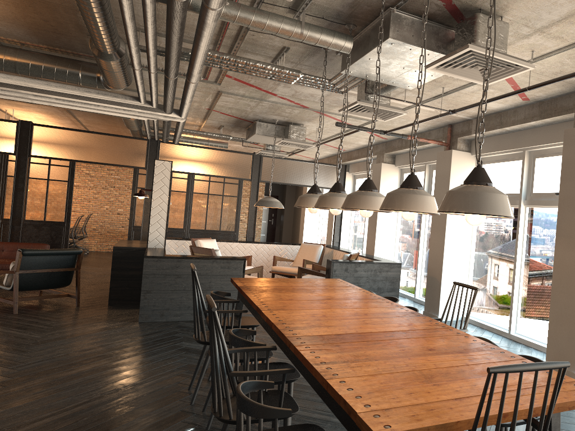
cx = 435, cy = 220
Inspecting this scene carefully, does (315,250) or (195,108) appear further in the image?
(315,250)

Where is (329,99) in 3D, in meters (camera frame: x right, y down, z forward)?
(-1.46, -1.67, 6.44)

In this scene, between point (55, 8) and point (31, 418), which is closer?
point (31, 418)

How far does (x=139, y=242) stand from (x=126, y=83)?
10.7 ft

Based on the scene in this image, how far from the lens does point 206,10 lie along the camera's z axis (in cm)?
289

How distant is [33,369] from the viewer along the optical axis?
3957 mm

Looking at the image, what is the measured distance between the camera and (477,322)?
23.3 ft

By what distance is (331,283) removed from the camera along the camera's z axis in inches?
194

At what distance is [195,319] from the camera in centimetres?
362

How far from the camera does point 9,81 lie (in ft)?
17.2

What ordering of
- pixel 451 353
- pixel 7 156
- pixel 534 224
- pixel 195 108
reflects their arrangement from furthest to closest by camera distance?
pixel 7 156
pixel 195 108
pixel 534 224
pixel 451 353

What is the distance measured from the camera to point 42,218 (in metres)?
9.32

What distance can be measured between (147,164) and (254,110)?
11.0ft

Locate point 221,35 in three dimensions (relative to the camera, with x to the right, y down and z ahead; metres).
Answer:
(-2.01, -1.73, 4.37)

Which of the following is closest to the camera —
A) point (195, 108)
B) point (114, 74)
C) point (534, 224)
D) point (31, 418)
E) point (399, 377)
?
point (399, 377)

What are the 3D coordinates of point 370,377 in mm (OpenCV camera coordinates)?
(-289, 708, 2103)

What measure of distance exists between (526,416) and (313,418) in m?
2.11

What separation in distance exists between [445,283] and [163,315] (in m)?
3.84

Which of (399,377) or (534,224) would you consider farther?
(534,224)

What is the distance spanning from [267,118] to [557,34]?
231 inches

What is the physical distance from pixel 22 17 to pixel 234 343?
157 inches

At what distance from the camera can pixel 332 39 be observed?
12.1 ft

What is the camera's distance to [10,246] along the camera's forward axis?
25.4 feet
